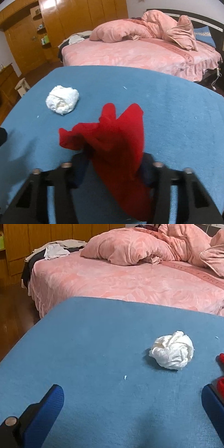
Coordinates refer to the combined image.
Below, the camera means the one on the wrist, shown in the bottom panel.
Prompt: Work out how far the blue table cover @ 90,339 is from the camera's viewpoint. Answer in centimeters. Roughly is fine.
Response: ~27 centimeters

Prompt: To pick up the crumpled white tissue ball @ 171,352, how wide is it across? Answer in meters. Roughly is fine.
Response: ~0.05 meters

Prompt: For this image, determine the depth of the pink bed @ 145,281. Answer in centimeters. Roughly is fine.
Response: ~64 centimeters

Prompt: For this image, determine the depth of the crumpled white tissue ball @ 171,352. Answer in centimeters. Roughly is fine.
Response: ~20 centimeters

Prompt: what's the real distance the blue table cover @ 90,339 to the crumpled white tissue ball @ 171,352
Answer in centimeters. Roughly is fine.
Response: ~14 centimeters

